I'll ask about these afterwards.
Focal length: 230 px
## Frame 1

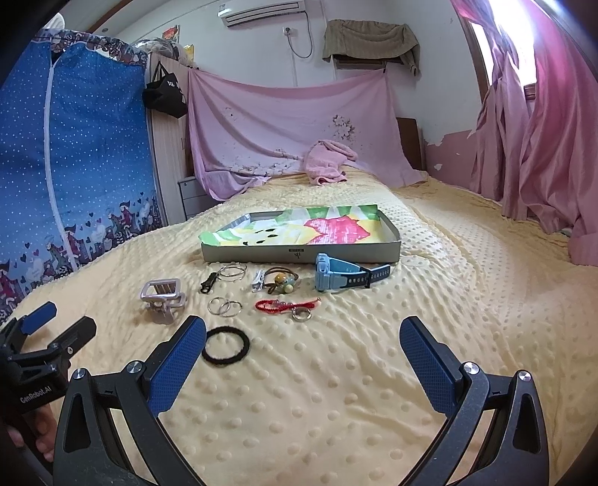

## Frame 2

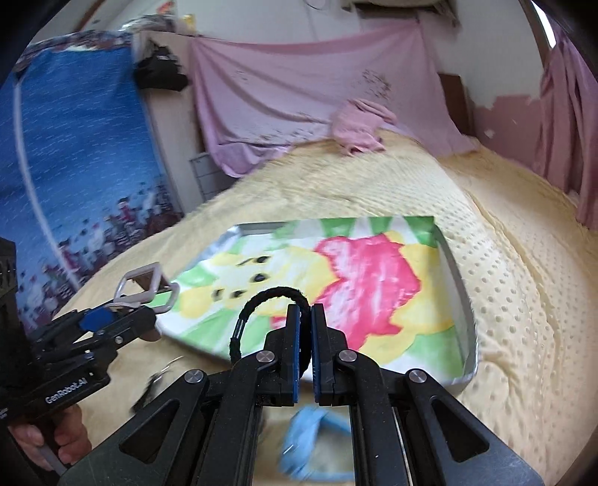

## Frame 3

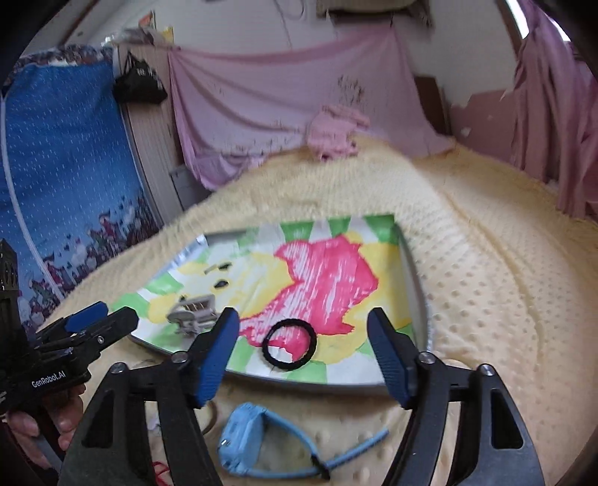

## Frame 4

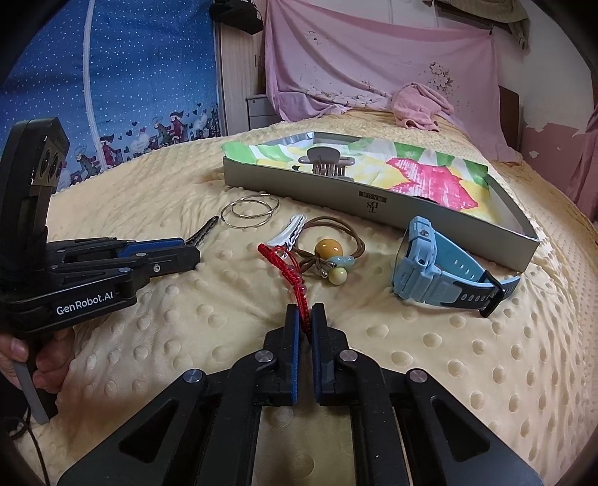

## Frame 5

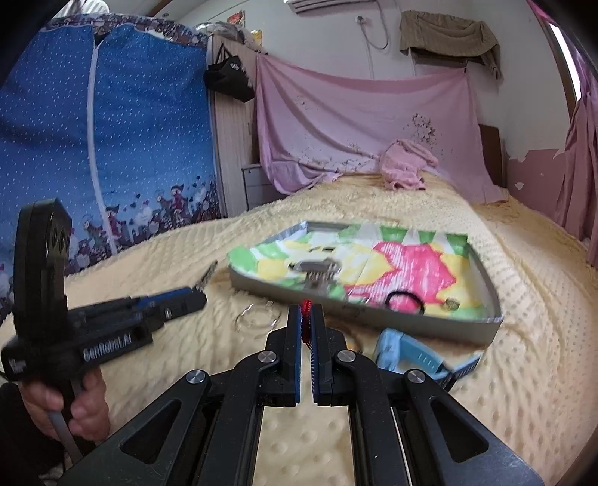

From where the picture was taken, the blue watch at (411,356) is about 17.5 cm away.
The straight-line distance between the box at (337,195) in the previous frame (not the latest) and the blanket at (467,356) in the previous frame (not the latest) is 15.7 cm.
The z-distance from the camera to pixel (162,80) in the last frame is 74.6 cm.
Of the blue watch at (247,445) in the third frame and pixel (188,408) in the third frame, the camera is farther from the blue watch at (247,445) in the third frame.
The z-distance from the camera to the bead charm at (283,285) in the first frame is 28.7 cm.
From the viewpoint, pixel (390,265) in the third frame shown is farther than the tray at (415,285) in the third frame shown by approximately 7.0 cm.
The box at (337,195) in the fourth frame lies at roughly 19.2 cm from the camera.
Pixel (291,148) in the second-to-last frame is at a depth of 37.0 cm.
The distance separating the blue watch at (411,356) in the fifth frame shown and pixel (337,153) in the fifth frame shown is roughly 139.1 cm.
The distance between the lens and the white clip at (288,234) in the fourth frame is 16.9 cm.
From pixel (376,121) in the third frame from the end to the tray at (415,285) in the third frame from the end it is 142.7 cm.
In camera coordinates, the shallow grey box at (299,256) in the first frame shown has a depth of 35.8 cm.
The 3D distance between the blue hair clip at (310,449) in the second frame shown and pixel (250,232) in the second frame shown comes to 36.4 cm.
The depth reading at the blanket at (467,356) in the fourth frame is 8.6 cm.
